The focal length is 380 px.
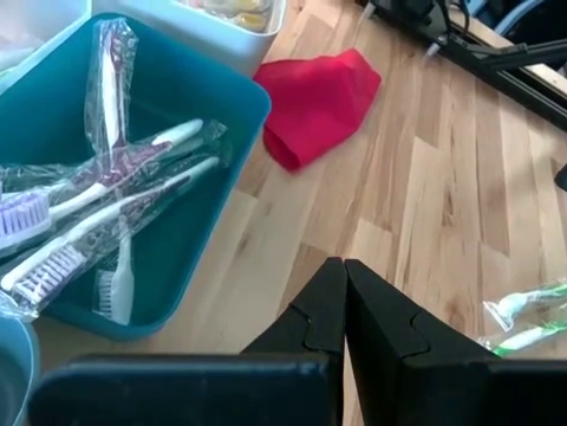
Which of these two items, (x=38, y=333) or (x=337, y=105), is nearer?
(x=38, y=333)

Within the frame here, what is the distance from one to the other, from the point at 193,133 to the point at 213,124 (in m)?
0.03

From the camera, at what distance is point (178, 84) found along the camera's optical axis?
0.29 meters

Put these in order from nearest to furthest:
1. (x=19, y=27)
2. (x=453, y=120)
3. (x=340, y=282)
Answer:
(x=340, y=282)
(x=19, y=27)
(x=453, y=120)

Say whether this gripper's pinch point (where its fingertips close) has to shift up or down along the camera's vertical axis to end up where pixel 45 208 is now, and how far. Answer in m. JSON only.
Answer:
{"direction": "up", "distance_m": 0.022}

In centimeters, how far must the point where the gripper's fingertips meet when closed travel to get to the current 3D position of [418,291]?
24.3

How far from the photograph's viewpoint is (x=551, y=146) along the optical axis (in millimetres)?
540

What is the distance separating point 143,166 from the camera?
0.761 feet

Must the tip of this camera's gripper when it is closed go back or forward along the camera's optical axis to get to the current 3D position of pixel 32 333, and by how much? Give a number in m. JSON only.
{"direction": "forward", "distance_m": 0.039}

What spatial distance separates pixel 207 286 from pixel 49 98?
152mm

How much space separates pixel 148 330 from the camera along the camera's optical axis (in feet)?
0.58

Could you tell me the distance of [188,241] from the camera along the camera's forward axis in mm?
272

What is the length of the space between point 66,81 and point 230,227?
0.468ft

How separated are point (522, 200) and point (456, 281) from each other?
0.18m

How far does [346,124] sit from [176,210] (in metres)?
0.19

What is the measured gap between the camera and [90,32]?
0.26m

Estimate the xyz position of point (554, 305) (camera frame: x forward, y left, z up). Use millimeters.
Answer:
(374, -281, -96)

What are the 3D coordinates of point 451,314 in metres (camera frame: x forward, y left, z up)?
(0.324, -0.148, -0.088)

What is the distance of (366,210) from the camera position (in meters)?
0.35

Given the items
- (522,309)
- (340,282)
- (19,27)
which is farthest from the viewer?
(522,309)

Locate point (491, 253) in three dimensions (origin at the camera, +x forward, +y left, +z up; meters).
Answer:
(0.380, -0.216, -0.042)

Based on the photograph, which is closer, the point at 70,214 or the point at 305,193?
the point at 70,214

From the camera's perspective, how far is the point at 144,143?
0.24m

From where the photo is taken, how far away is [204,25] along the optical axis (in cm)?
27.9

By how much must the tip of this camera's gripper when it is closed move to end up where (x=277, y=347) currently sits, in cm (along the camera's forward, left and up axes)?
(-4.8, 1.8, -0.1)

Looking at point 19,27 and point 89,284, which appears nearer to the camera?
point 89,284
